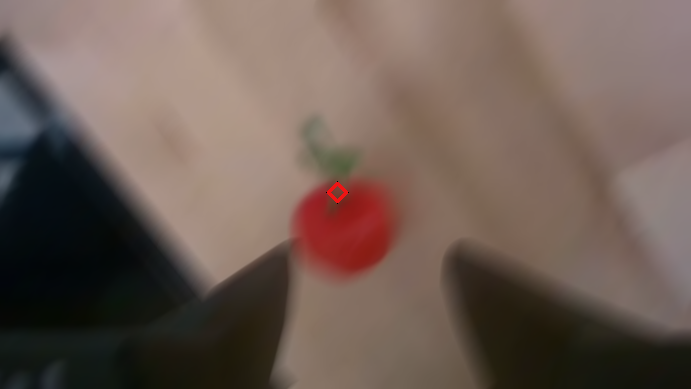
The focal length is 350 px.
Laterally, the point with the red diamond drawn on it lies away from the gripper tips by 13 millimetres to the left.
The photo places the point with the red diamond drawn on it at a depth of 135 millimetres.
